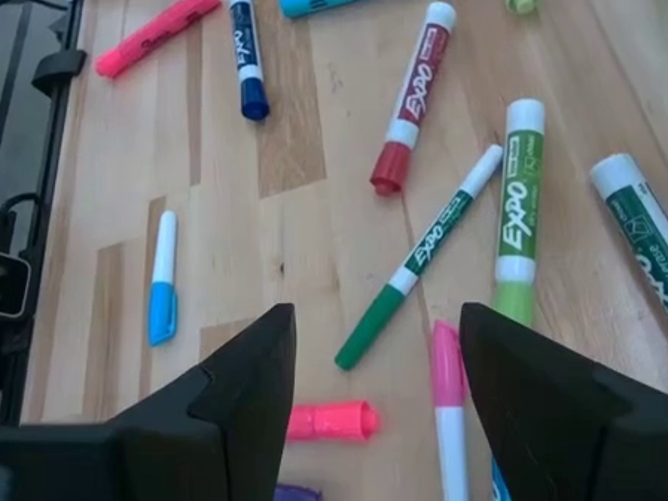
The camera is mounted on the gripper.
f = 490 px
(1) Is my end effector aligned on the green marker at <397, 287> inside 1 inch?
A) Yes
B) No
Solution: B
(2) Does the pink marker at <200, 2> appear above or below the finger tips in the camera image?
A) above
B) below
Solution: A
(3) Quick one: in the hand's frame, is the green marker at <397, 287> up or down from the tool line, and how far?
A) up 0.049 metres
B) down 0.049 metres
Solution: B
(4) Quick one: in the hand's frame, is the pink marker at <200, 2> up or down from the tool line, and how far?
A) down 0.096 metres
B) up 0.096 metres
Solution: B
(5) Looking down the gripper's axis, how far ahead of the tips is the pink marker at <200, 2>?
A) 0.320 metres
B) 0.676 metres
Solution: A
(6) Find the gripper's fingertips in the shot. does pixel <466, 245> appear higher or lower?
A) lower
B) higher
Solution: B
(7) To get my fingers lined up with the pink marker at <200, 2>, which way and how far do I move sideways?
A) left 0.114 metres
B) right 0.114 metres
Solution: A
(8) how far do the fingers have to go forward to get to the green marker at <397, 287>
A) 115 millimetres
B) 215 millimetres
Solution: A
